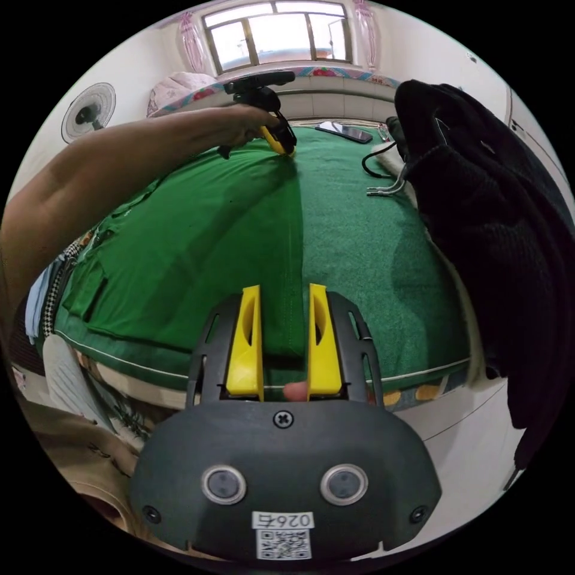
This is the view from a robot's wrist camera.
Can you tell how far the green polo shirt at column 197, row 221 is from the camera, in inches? 13.0
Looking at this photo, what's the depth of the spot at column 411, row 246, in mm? 245
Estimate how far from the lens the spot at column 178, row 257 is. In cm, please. 29.4
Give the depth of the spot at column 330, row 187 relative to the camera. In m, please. 0.331
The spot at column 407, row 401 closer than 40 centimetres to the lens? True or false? True
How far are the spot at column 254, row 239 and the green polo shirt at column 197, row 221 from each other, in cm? 17.0
